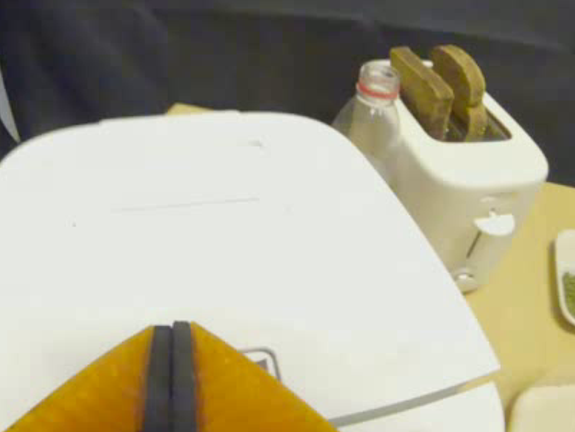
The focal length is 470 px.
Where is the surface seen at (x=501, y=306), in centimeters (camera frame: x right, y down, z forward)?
(22.3, 11.1, 42.8)

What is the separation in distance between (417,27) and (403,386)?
0.56 m

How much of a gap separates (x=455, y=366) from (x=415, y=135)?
252 millimetres

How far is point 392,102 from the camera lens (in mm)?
361

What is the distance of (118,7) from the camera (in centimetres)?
60.7

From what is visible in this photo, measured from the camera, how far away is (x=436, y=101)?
37.4cm

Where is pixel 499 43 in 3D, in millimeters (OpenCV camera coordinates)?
(320, -253, 565)

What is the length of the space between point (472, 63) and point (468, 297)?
25.3cm

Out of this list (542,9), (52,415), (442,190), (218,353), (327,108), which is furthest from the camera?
(327,108)

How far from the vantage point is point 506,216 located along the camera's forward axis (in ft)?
1.20

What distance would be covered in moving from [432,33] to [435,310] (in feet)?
1.70

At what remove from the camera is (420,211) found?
0.38m

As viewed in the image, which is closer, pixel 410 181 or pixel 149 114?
pixel 410 181

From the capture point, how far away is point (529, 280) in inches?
17.82

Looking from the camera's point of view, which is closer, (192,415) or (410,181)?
(192,415)

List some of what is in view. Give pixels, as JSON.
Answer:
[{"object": "white boxy rice cooker", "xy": [181, 236]}]

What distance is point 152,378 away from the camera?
0.391ft

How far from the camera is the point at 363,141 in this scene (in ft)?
1.27
